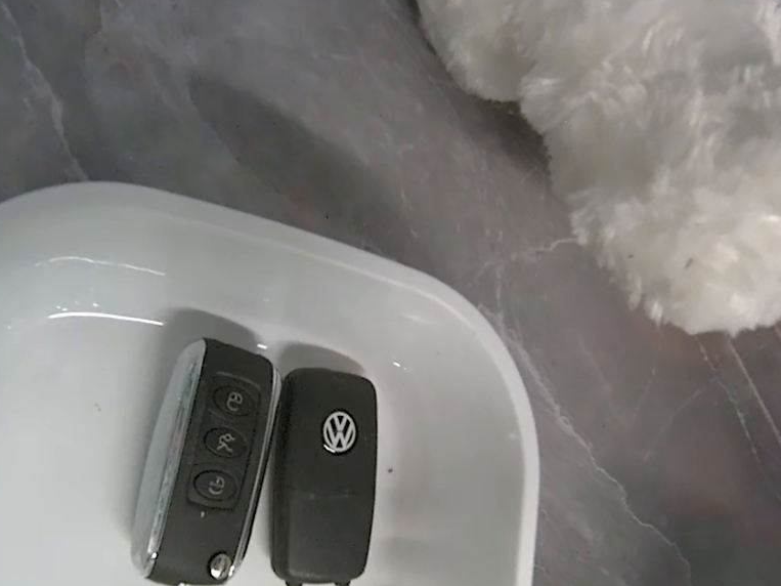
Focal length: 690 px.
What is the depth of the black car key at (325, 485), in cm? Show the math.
True size ≈ 3.3 cm
Edge pixels: (273, 482), (375, 488)
Apparent size = √((375 - 273)² + (488 - 482)²) = 102 px
Distance from the camera = focal length · true size / apparent size = 690 · 3.3 / 102 = 22.3 cm
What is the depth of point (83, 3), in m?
0.21
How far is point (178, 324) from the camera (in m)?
0.21
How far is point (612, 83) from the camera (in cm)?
18.0
